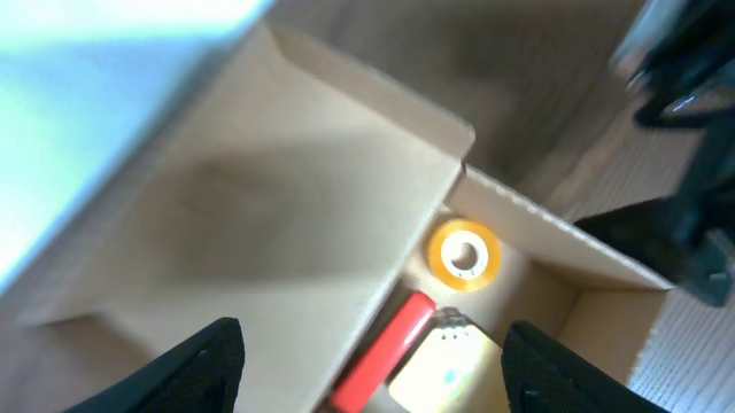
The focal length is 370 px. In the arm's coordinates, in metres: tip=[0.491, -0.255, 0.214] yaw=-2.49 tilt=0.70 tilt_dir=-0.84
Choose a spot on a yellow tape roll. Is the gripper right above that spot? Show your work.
Yellow tape roll: at (461, 234)
Going straight down, the gripper lands at: (386, 310)
Gap right in the picture: about 0.062 m
Gap up in the picture: about 0.062 m
Picture right, in the arm's axes = (cos(yaw), sin(yaw)) = (cos(-2.49), sin(-2.49)) = (-0.795, -0.606)
Picture up, in the arm's axes = (-sin(yaw), cos(yaw)) = (0.606, -0.795)
Move = gap right * picture right + gap up * picture up = 0.062 * (-0.795, -0.606) + 0.062 * (0.606, -0.795) = (-0.012, -0.087) m
Target = tip + move = (0.491, -0.255) + (-0.012, -0.087) = (0.479, -0.342) m
Length of the move = sqrt((-0.012)^2 + (-0.087)^2) = 0.088 m
Lined up (within 0.02 m)? 0.088 >= 0.02, so no
